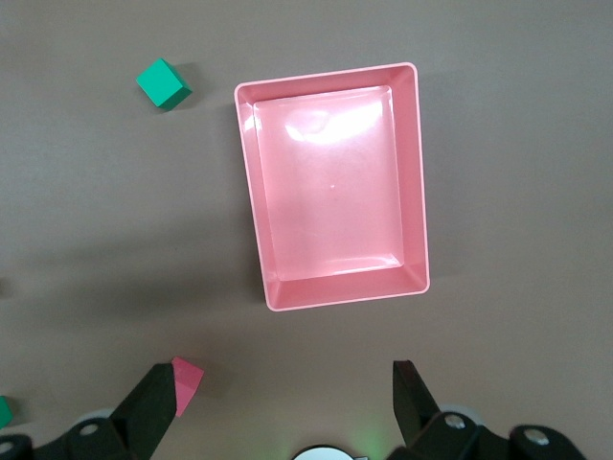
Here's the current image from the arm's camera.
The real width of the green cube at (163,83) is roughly 5 cm.
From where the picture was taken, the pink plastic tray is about 59 cm away.
